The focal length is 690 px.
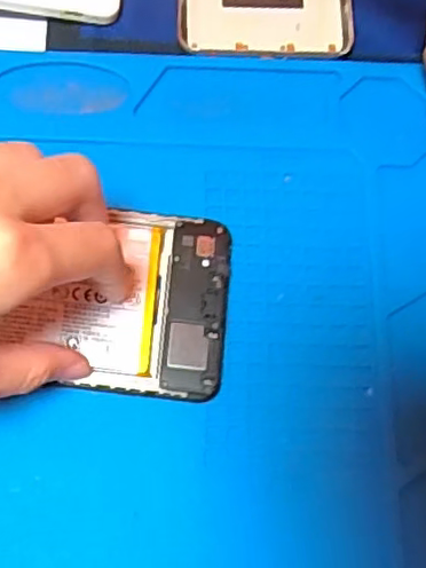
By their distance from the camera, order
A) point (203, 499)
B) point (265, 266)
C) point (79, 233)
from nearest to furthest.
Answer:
point (79, 233) < point (203, 499) < point (265, 266)

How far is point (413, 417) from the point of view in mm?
261

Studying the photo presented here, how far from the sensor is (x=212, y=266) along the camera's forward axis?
263mm

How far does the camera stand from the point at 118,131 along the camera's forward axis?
0.284m

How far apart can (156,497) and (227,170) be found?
0.133 metres

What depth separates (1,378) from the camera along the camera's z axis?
0.661 feet

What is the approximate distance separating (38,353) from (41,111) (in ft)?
0.379

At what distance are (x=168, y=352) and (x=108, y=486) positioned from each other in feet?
0.173

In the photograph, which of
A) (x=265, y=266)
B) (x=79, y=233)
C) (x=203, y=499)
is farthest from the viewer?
(x=265, y=266)

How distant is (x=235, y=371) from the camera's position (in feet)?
0.846

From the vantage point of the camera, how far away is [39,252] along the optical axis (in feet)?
0.591

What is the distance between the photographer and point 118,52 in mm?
300

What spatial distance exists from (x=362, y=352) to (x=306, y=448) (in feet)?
0.141

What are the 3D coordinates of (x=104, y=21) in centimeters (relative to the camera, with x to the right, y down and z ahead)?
(-4.7, -11.2, 30.0)

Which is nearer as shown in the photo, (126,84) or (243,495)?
(243,495)

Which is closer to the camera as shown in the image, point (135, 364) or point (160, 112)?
point (135, 364)

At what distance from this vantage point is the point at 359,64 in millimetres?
308

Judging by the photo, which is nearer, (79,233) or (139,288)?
(79,233)

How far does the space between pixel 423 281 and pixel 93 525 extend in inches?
6.12

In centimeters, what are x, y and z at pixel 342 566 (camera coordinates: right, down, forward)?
(4.5, 9.9, 24.1)

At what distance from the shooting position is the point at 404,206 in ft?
0.943

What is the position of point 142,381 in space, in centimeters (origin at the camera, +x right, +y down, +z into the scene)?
(-2.6, 3.6, 24.6)

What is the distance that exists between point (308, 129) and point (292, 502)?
0.150 m
